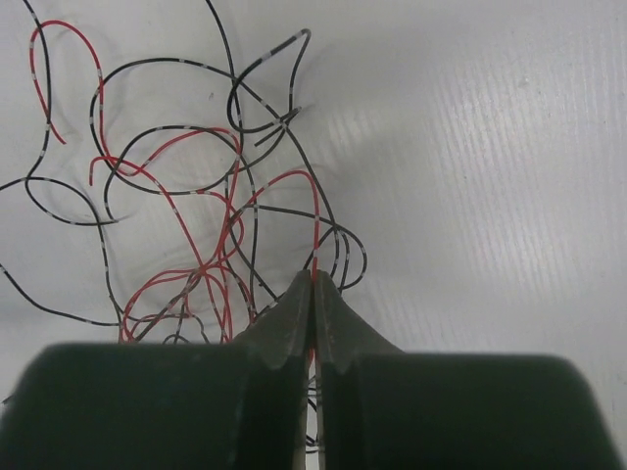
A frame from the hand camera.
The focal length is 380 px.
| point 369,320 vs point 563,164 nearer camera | point 563,164 |
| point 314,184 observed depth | 195 millimeters |
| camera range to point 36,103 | 216 millimeters |
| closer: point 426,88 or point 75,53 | point 426,88 |
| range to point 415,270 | 197 millimeters |
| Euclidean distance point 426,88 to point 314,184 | 69 millimeters |
